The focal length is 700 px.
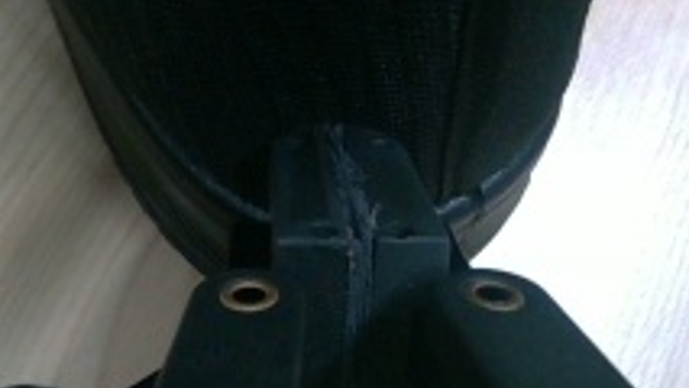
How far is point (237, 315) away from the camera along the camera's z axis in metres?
0.07

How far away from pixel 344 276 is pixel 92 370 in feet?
0.26

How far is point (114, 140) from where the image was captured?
0.13 meters

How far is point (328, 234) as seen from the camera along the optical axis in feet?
0.27

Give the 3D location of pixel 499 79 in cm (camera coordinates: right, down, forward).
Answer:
(2.2, -1.7, 10.5)

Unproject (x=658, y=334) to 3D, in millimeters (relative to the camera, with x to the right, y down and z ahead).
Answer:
(67, 30, 162)

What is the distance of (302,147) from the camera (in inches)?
3.83

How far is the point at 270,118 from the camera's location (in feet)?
0.32

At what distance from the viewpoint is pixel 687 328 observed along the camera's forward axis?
164mm

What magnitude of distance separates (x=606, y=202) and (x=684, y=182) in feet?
0.07

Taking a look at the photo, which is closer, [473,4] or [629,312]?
[473,4]

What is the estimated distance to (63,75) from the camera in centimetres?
15.4

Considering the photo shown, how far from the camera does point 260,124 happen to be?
0.318ft

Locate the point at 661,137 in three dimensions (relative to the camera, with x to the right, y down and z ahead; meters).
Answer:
(0.075, -0.014, 0.177)

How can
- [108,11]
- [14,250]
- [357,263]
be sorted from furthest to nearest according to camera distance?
[14,250] > [108,11] > [357,263]

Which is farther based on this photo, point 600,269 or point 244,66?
point 600,269

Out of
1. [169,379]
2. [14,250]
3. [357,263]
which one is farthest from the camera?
[14,250]

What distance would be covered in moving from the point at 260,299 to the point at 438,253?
0.069ft

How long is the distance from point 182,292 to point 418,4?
0.256 feet

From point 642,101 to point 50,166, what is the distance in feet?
0.46

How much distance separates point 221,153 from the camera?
10.0 cm

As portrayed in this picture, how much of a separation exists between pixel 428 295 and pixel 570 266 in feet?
0.31

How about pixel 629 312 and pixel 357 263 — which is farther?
pixel 629 312
